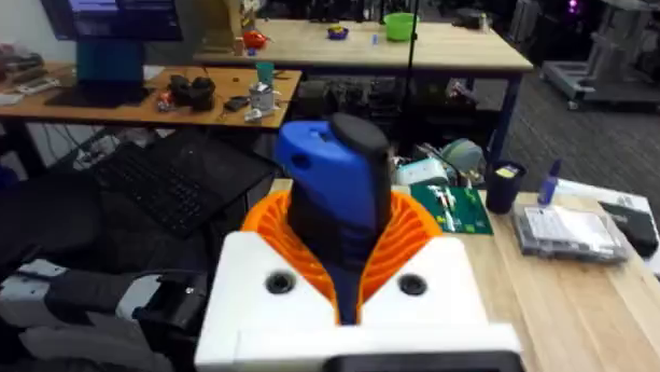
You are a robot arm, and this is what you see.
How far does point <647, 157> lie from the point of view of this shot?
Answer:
2.89 meters from the camera.
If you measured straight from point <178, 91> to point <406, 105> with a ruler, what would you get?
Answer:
Straight line: 1.39 meters.
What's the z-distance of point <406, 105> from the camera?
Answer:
It's about 2.46 meters away.
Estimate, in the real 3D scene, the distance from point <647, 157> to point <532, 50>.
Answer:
They're about 2.37 meters apart.
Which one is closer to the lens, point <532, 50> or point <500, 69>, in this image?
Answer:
Point <500, 69>, I think.
